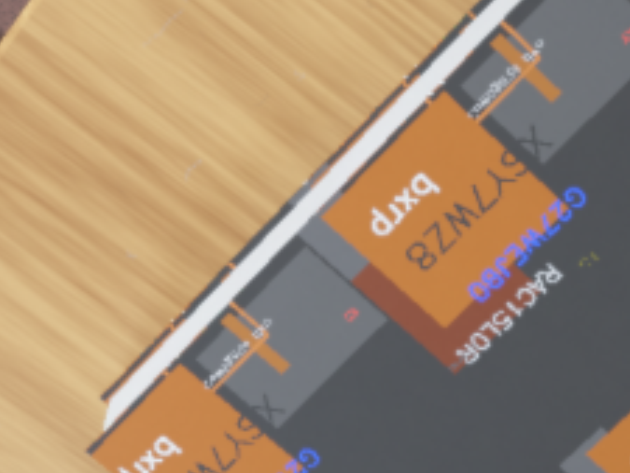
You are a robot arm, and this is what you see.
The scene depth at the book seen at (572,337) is 19.3 centimetres.
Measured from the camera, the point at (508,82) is 17.7 centimetres away.
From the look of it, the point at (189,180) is 20.1 centimetres from the camera.
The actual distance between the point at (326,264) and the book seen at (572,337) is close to 5.0 centimetres.
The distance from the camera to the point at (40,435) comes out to 21.5 centimetres.
